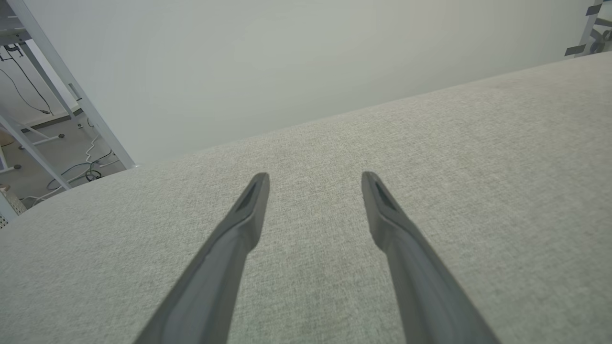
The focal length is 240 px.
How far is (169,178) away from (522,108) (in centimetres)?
37.7

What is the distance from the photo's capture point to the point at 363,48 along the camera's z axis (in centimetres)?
49.2

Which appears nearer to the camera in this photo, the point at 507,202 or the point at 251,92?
the point at 507,202

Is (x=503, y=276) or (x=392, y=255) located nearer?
(x=392, y=255)

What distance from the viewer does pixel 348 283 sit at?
12.2 cm

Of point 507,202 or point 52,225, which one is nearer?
point 507,202

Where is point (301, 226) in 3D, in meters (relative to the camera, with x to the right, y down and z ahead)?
(-0.003, 0.042, 0.159)

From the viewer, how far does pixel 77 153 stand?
1.434 metres

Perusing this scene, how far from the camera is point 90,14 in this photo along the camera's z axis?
0.388 metres

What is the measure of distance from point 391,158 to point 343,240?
9.1 centimetres

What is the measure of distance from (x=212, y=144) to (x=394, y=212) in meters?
0.558

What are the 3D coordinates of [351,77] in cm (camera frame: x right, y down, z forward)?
(10.5, -19.8, 52.4)

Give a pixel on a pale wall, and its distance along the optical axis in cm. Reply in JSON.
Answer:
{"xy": [287, 62], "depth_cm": 48.7}

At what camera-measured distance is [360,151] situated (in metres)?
0.217

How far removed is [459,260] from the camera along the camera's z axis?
0.120 metres

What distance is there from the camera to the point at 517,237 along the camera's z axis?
0.123m

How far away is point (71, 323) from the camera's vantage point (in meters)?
0.134

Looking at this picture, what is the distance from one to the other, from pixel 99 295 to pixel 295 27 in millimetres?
482
